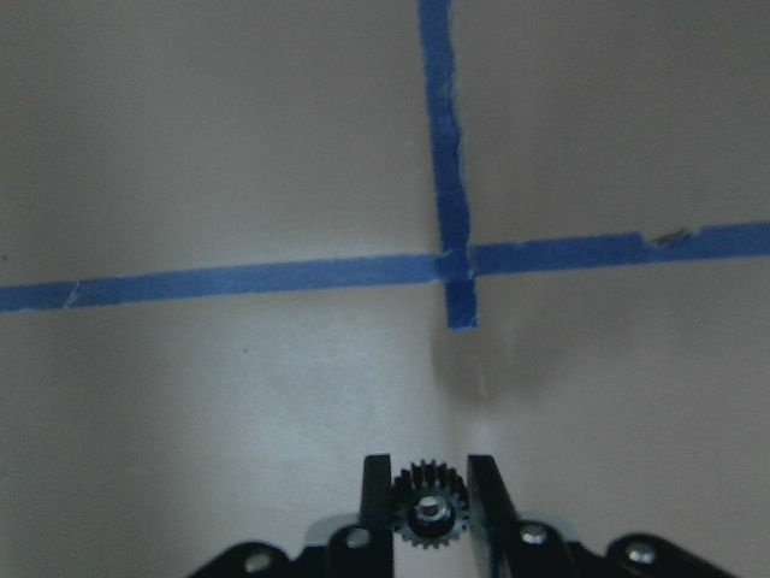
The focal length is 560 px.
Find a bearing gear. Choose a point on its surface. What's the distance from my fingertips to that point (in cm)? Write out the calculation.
Where the fingertips would meet: pixel (428, 490), depth ≈ 16.0 cm
Bearing gear: pixel (428, 490), depth ≈ 14.4 cm
Ahead = object depth − fingertip depth = 14.4 − 16.0 = -1.6 cm
Right of the fingertips ≈ -0.1 cm
Down from the fingertips ≈ -0.6 cm
Total distance = √(ahead² + right² + down²) = √((-1.6)² + (-0.1)² + (-0.6)²) = 1.7 cm
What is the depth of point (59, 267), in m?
0.20
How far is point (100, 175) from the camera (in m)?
0.19
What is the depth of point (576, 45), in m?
0.16
